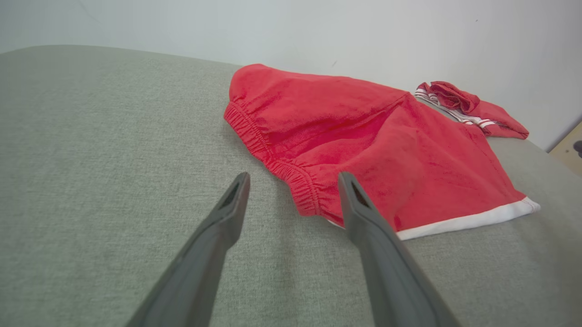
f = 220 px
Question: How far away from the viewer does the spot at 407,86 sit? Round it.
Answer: 26 in

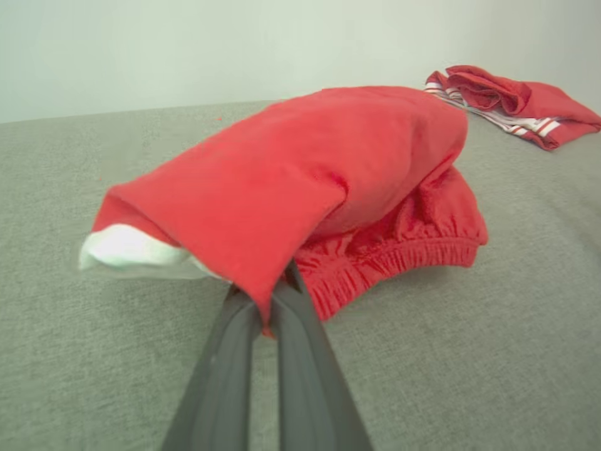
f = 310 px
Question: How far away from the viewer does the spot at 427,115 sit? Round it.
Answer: 6 in

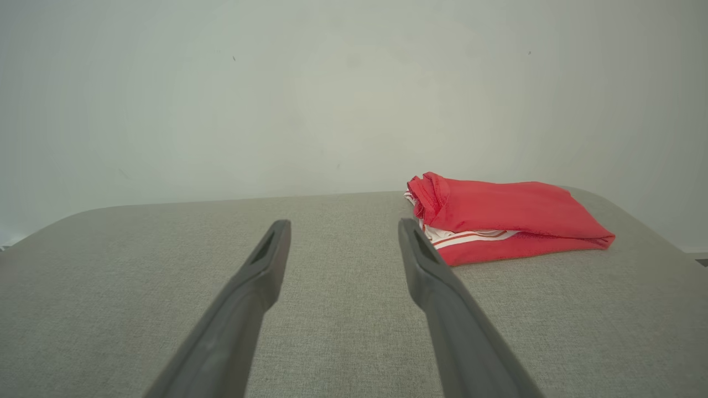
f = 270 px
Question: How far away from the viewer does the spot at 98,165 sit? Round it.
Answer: 26 in

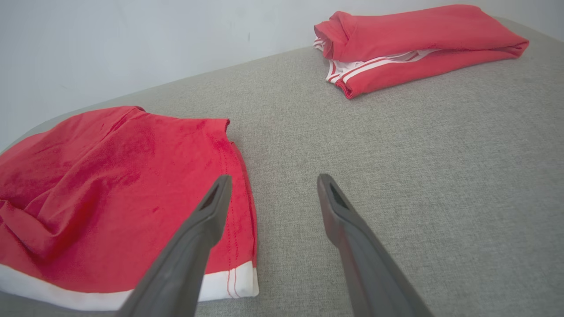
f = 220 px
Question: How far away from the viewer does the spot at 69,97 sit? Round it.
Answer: 23 in

